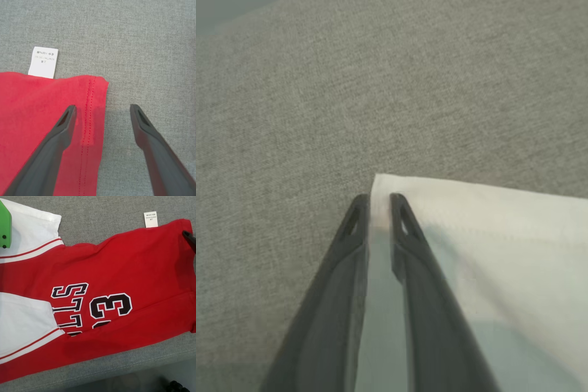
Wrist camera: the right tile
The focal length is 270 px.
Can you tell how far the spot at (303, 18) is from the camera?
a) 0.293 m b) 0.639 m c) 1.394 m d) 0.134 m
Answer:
d)
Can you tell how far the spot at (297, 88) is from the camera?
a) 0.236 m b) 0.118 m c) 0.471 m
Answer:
b)
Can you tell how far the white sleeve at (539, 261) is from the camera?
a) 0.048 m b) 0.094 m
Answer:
b)
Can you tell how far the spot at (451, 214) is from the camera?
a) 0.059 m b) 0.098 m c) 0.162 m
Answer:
b)
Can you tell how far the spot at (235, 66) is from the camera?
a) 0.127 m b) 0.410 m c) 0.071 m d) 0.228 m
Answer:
a)
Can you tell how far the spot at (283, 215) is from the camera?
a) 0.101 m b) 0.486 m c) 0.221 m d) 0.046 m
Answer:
a)
